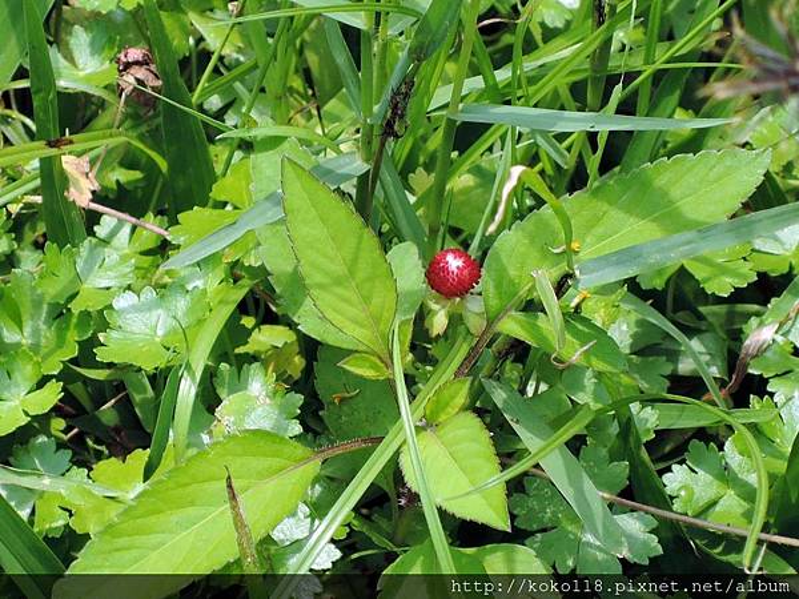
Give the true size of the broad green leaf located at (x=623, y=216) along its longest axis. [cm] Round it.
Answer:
7
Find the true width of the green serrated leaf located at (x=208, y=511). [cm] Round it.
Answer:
2
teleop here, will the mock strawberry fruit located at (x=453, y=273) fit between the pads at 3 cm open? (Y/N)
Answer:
Y
